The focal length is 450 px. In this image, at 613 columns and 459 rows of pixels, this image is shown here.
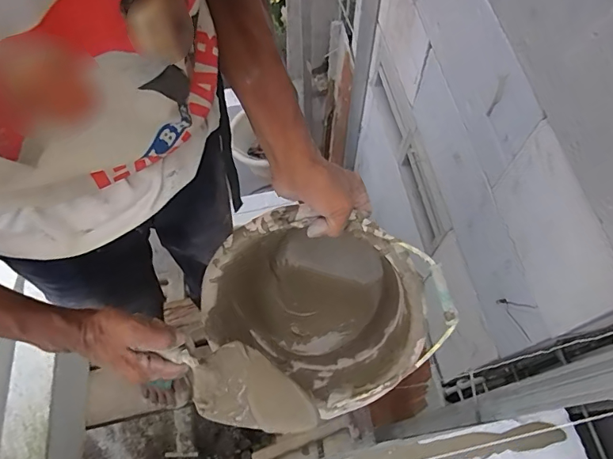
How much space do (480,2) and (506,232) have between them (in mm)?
373

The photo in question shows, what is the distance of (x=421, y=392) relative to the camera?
1.272 meters

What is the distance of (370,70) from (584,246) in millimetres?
1021

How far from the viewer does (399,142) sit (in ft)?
4.164

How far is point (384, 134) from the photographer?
139.1cm

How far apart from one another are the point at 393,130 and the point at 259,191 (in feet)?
1.477

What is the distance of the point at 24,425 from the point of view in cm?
103.0

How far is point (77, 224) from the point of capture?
449 mm

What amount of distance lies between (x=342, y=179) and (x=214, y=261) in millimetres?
207

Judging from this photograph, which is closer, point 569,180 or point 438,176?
point 569,180

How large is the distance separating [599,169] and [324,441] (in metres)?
1.059

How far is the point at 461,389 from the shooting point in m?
1.031

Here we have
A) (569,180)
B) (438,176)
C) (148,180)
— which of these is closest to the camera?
(148,180)

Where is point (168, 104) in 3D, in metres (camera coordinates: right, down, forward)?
(-0.114, -0.103, 0.368)

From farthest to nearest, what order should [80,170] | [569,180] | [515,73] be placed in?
[515,73] > [569,180] > [80,170]

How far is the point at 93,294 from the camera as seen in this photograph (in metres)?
0.596

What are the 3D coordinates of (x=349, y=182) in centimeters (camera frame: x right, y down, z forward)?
(5.1, -5.5, 52.4)

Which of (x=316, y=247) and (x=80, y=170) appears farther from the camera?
(x=316, y=247)

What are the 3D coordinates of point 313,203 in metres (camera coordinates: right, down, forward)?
(0.008, -0.029, 0.504)

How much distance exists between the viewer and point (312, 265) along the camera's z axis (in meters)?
0.756

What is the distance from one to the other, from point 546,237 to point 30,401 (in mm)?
1145

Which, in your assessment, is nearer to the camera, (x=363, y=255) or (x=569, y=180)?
(x=569, y=180)

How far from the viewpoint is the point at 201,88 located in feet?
1.404
